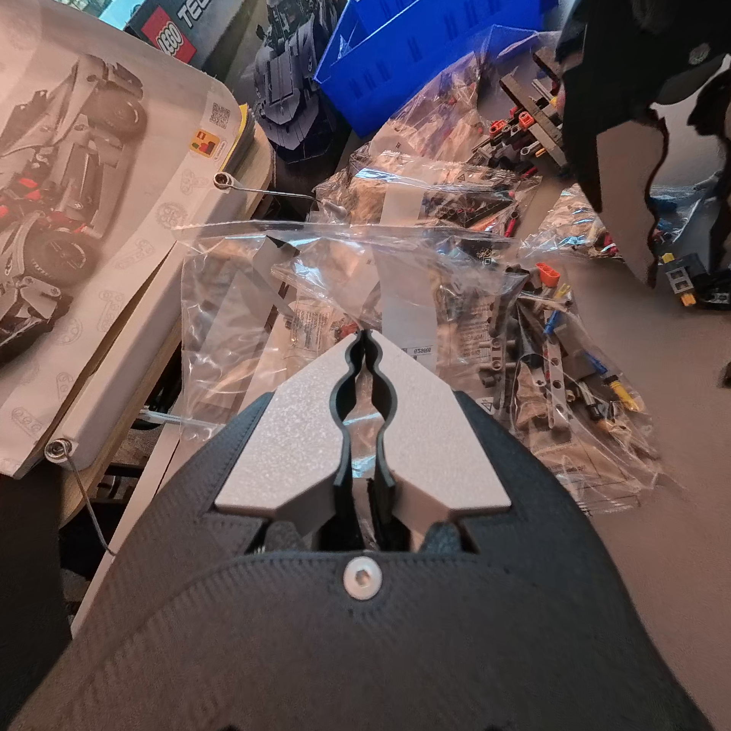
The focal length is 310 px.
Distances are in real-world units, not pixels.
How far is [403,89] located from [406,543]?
0.553 metres

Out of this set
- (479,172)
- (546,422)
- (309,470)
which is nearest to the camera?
(309,470)

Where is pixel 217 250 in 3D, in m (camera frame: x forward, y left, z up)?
(0.195, 0.094, 0.073)

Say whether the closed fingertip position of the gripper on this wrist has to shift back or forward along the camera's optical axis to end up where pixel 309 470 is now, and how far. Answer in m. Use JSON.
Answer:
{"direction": "back", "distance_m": 0.081}

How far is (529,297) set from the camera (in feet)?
0.714

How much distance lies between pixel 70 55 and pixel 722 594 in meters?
0.480

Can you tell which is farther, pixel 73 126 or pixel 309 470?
pixel 73 126

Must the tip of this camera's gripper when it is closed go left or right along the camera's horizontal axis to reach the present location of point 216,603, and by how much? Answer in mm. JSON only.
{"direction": "left", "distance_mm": 23}

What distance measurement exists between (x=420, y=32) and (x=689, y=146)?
323 mm

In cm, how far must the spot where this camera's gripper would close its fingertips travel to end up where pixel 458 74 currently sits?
36.2

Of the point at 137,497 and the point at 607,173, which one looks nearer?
the point at 607,173

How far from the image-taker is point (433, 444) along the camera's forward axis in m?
0.077

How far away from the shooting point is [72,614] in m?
1.295

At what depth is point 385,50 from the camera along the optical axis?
1.268 feet

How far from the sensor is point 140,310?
0.185 metres

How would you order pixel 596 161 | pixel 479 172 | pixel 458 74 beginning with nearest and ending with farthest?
pixel 596 161 → pixel 479 172 → pixel 458 74

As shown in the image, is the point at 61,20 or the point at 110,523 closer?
the point at 61,20

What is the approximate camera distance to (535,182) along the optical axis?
28.2 cm

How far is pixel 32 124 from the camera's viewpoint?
199 mm

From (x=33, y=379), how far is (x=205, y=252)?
11.7 centimetres

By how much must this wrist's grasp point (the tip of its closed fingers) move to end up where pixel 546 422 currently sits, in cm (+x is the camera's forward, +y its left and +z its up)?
(4.4, -11.6, -5.2)

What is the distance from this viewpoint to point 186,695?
0.126 feet

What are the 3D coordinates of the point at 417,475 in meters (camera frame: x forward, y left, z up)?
(0.070, -0.012, -0.025)

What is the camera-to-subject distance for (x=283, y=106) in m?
0.430

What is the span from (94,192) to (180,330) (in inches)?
3.92

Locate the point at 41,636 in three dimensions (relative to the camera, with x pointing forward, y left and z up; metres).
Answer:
(0.181, 0.191, -0.159)

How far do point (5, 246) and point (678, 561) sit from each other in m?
0.400
